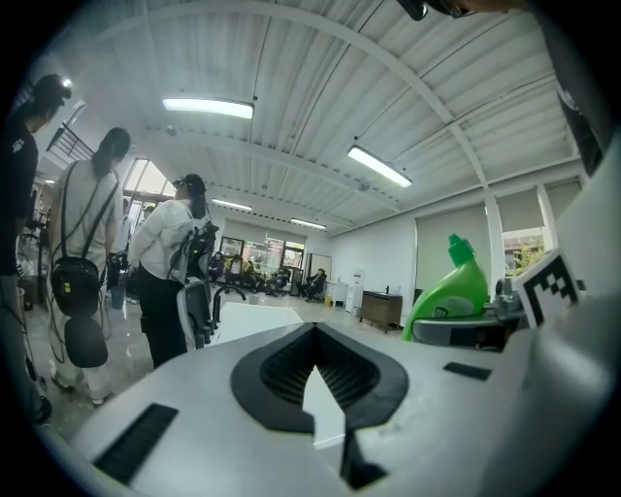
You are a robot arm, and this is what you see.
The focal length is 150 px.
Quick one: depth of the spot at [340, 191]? 3.14 metres.
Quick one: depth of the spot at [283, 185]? 3.21 metres.
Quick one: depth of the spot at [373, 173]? 2.32 metres.
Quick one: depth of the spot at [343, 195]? 3.26 metres.
